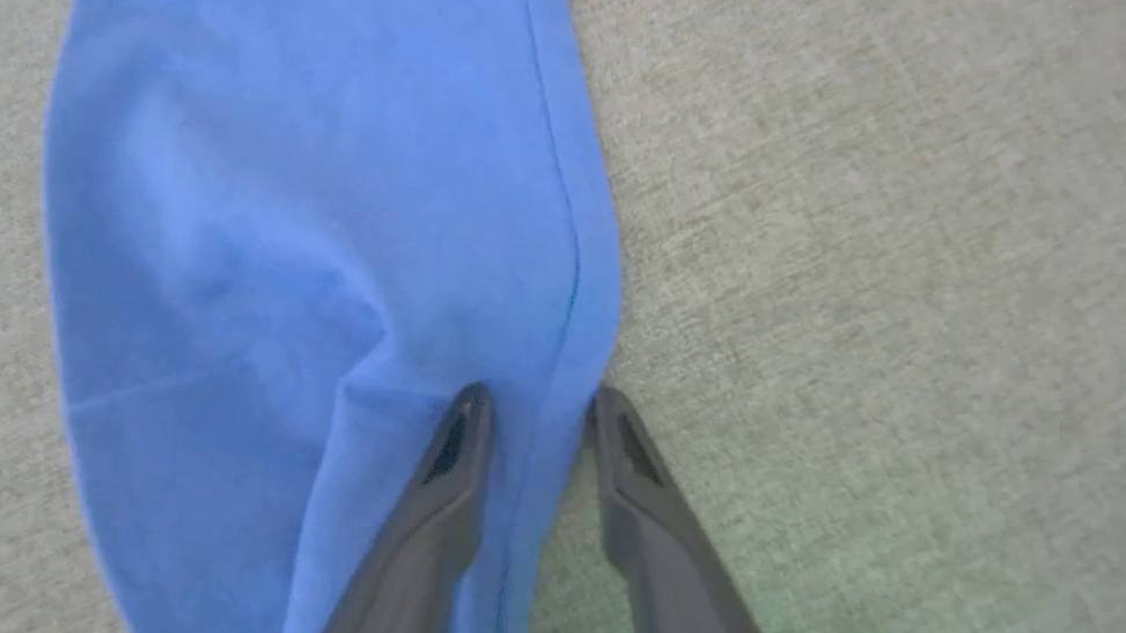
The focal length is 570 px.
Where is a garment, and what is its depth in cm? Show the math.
Pixel: (332, 235)
Endpoints: (57, 335), (614, 329)
Size in the image = √((614 − 57)² + (335 − 329)²) = 557 px
Actual size ≈ 11.1 cm
Depth = focal length × actual size / size in the image = 570 × 11.1 / 557 = 11.4 cm
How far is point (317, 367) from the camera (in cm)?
10.8
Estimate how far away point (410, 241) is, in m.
0.111
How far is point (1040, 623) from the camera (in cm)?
9.9
